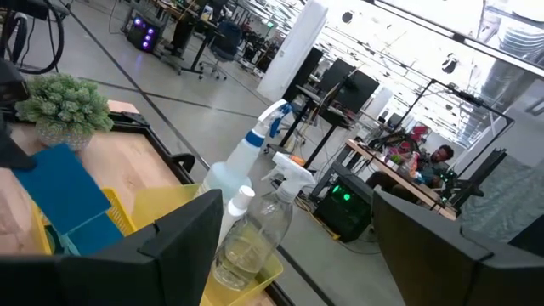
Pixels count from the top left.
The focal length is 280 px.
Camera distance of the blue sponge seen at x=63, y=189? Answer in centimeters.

33.9 cm

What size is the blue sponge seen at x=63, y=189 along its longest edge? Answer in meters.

0.103 m

